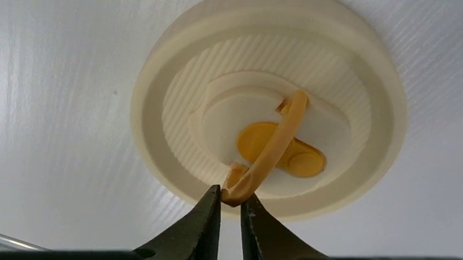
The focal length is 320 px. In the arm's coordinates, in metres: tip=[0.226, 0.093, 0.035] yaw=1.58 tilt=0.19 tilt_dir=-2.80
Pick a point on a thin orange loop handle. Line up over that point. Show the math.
Thin orange loop handle: pixel (243, 181)
Where the gripper would land: (230, 179)
Gap right in the image ~ 0.007 m
Gap up in the image ~ 0.019 m
Image right, in the arm's axes = (cos(yaw), sin(yaw)) = (cos(1.58), sin(1.58)) = (-0.009, 1.000)
Image up, in the arm's axes = (-sin(yaw), cos(yaw)) = (-1.000, -0.009)
Move = gap right * image right + gap up * image up = 0.007 * (-0.009, 1.000) + 0.019 * (-1.000, -0.009) = (-0.019, 0.007) m
New position = tip + move = (0.226, 0.093) + (-0.019, 0.007) = (0.207, 0.100) m
Length of the move = sqrt((-0.019)**2 + 0.007**2) = 0.02025 m
Lined up before moving (within 0.02 m)? 0.02025 >= 0.02, so no
